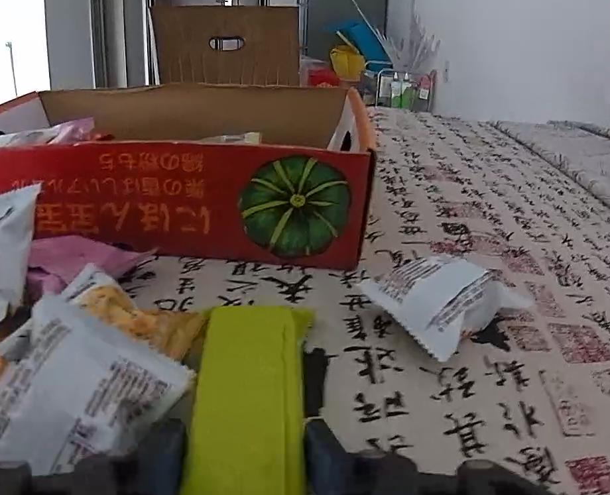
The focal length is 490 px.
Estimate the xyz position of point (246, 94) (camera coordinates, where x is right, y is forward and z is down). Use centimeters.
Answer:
(-5.3, 45.7, -14.8)

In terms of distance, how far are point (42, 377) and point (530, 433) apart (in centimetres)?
18.3

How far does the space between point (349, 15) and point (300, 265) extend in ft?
10.027

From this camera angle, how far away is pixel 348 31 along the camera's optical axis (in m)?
2.679

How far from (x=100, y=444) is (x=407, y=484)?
0.263ft

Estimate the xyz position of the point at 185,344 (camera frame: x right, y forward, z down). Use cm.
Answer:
(-4.4, 17.6, 3.5)

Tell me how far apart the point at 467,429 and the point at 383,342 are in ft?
0.203

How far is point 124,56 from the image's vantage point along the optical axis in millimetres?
3896

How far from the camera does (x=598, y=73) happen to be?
0.923 meters

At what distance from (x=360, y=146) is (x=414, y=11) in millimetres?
2448

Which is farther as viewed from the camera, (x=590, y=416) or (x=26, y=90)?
(x=26, y=90)

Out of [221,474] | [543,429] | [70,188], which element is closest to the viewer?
[221,474]

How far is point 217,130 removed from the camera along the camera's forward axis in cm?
47.6

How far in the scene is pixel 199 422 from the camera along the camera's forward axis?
0.127m

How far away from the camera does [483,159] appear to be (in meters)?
0.553

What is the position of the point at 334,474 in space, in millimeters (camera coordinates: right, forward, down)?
(7, 97, 48)

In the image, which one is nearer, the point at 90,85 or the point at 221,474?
the point at 221,474

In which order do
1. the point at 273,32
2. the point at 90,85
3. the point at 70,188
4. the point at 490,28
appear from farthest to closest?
the point at 90,85
the point at 490,28
the point at 273,32
the point at 70,188

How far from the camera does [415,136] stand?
61.2 cm

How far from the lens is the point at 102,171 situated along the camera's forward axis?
0.258 m

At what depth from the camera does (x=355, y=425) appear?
0.179m

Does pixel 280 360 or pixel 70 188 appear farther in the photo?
pixel 70 188

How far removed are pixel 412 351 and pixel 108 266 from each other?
6.16 inches
